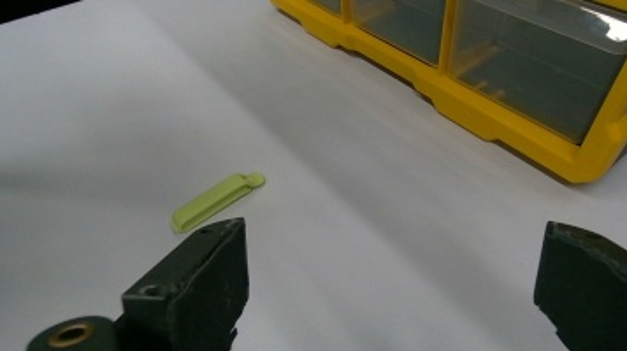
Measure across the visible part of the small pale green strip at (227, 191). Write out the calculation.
Actual size ≈ 6.7 cm
Edges: (173, 226), (257, 172)
Size in pixels = √((257 − 173)² + (226 − 172)²) = 100 px
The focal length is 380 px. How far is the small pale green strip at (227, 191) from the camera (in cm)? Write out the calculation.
Distance from the camera = focal length × actual size / size in pixels = 380 × 6.7 / 100 = 25.5 cm
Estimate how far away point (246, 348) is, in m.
0.199
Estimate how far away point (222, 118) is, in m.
0.326
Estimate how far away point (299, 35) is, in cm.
40.6
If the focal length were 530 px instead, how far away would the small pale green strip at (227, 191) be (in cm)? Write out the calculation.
Distance from the camera = focal length × actual size / size in pixels = 530 × 6.7 / 100 = 35.5 cm
